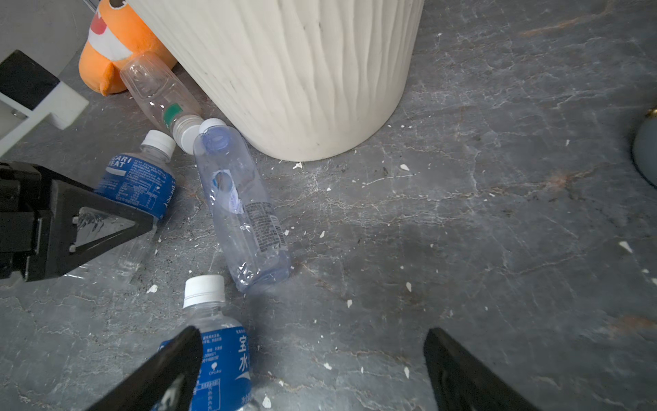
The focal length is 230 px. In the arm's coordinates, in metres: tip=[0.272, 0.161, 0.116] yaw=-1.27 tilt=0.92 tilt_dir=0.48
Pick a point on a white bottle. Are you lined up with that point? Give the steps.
White bottle: at (222, 391)
Going straight down, the gripper lands at: (342, 327)
Gap right in the image ~ -0.073 m
Gap up in the image ~ -0.033 m
Image right, in the arm's axes = (cos(yaw), sin(yaw)) = (cos(-1.27), sin(-1.27)) = (0.296, -0.955)
Image up, in the arm's axes = (-sin(yaw), cos(yaw)) = (0.955, 0.296)
Move = gap right * image right + gap up * image up = -0.073 * (0.296, -0.955) + (-0.033) * (0.955, 0.296) = (-0.053, 0.060) m
Goal = tip + move = (0.272, 0.161) + (-0.053, 0.060) = (0.219, 0.221) m
Distance to move = sqrt((-0.053)**2 + 0.060**2) = 0.080 m
Lined up (within 0.02 m)? 0.080 >= 0.02, so no
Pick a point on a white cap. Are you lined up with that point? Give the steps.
White cap: at (204, 287)
Going straight down, the gripper lands at: (342, 327)
Gap right in the image ~ -0.102 m
Gap up in the image ~ 0.029 m
Image right, in the arm's axes = (cos(yaw), sin(yaw)) = (cos(-1.27), sin(-1.27)) = (0.296, -0.955)
Image up, in the arm's axes = (-sin(yaw), cos(yaw)) = (0.955, 0.296)
Move = gap right * image right + gap up * image up = -0.102 * (0.296, -0.955) + 0.029 * (0.955, 0.296) = (-0.002, 0.106) m
Goal = tip + move = (0.272, 0.161) + (-0.002, 0.106) = (0.270, 0.267) m
Distance to move = sqrt((-0.002)**2 + 0.106**2) = 0.106 m
Lined up (within 0.02 m)? 0.106 >= 0.02, so no
